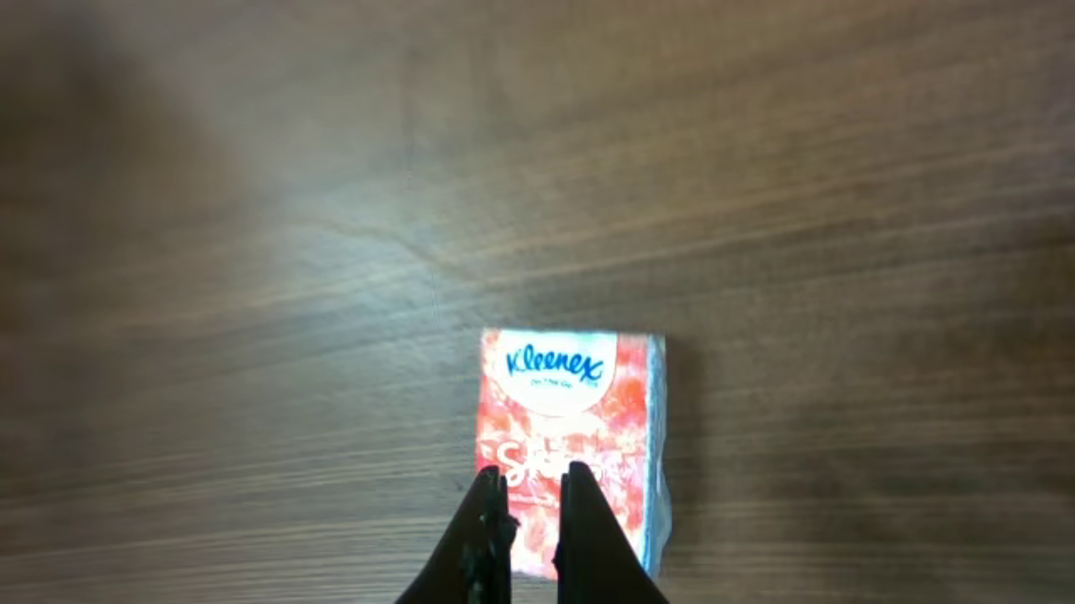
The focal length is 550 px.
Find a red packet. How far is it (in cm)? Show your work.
Location: (573, 383)
Opposite edges: (477, 453), (660, 453)
Apparent size = 660 - 477 = 183 px
Physical size ≈ 5.3 cm
Depth = focal length × physical size / apparent size = 550 × 5.3 / 183 = 15.9 cm
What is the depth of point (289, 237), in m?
0.23
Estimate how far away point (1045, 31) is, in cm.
15.0
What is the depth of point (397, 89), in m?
0.22
